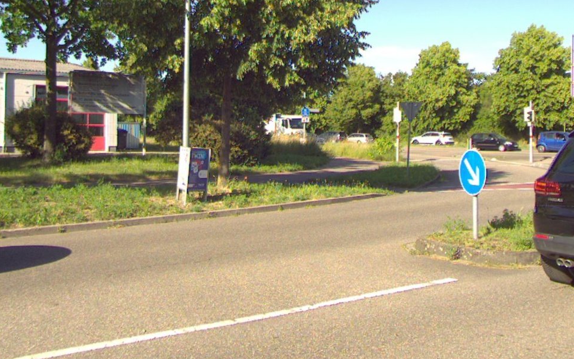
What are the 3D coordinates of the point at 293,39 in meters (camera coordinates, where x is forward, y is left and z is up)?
(12.49, -0.14, 2.89)

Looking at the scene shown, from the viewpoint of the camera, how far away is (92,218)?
33.1 ft

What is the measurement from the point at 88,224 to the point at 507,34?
6455cm

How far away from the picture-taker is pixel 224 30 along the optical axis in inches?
518

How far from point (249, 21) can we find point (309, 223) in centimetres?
578

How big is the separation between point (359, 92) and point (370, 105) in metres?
2.62

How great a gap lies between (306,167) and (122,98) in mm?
7951

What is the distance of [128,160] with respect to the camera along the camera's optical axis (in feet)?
67.8

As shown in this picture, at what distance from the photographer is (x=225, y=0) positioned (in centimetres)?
1233

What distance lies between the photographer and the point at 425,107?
71720mm

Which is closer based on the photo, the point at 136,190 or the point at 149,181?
the point at 136,190

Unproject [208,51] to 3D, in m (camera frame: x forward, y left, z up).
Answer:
(14.86, 2.03, 3.17)

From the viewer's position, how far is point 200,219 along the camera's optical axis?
10818mm

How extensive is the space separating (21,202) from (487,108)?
2532 inches

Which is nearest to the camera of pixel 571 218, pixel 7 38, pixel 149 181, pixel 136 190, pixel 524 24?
pixel 571 218

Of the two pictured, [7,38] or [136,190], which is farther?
[7,38]

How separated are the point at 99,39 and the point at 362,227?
525 inches

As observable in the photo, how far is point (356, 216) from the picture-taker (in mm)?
11337

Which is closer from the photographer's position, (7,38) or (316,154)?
(7,38)

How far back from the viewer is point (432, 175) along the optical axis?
22.7m

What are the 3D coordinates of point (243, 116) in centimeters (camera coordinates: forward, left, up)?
(2376, 182, 247)

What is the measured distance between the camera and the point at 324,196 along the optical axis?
14.6 meters

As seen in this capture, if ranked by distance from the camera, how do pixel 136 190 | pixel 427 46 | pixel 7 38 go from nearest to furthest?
pixel 136 190 < pixel 7 38 < pixel 427 46
